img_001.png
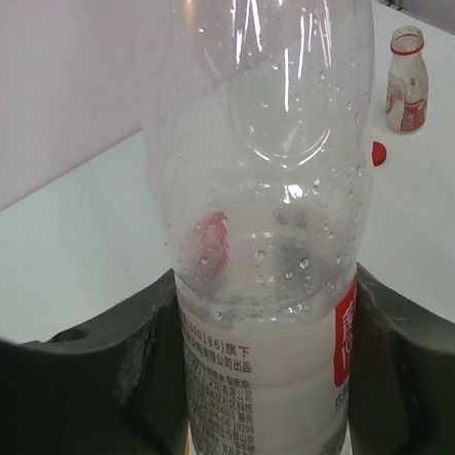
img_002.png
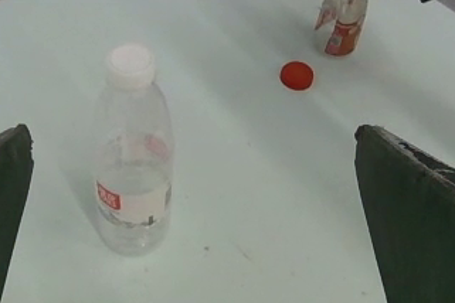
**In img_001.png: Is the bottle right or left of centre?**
Right.

